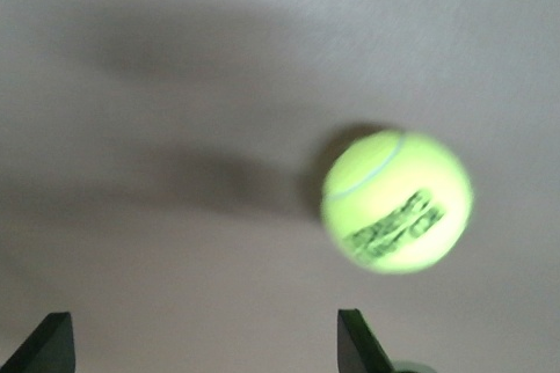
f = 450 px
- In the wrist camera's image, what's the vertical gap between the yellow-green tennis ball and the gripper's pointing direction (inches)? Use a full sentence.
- Relative to where the jaws point in the wrist view, the yellow-green tennis ball is 1.5 inches up.
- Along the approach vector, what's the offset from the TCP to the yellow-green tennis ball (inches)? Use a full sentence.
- For the fingertips to be even with the yellow-green tennis ball, the arm must advance 1.1 inches.
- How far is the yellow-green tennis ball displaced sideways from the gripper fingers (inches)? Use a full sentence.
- The lateral offset of the yellow-green tennis ball from the gripper fingertips is 3.1 inches to the right.
